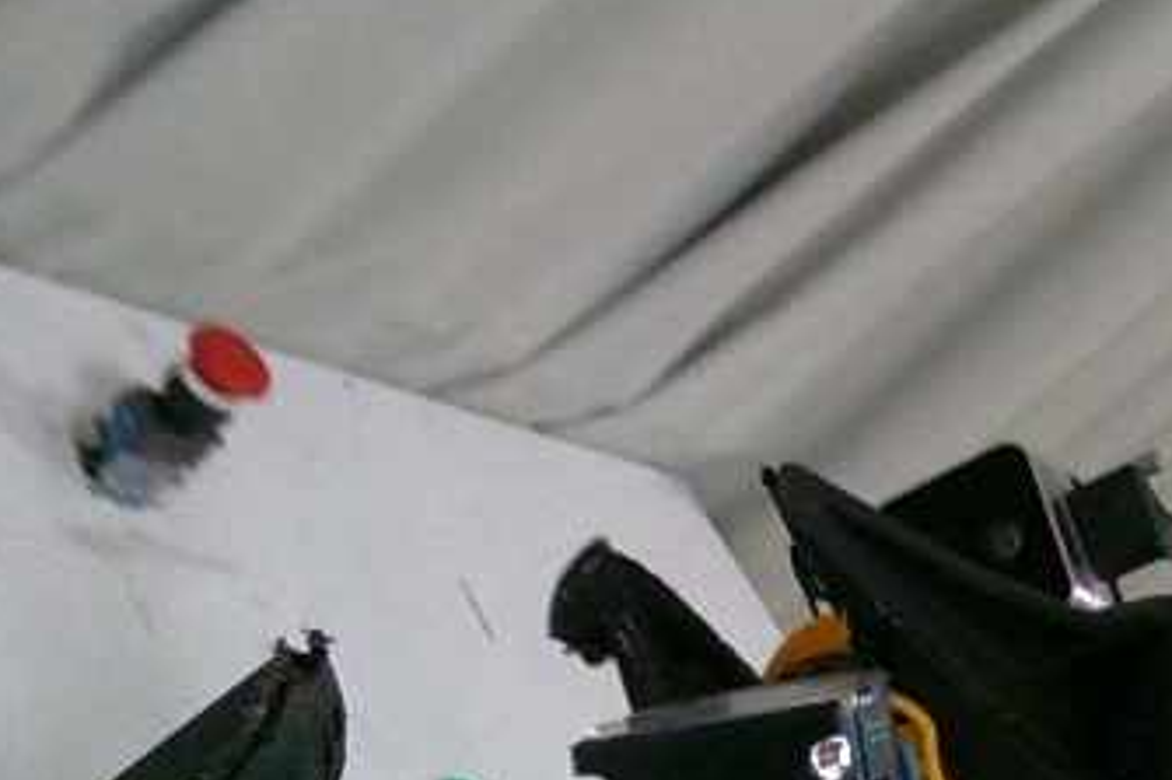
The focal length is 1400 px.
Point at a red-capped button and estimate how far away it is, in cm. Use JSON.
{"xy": [187, 396], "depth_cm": 54.8}
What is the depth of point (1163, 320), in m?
1.17
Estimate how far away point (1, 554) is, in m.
0.49
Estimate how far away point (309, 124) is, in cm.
60.3
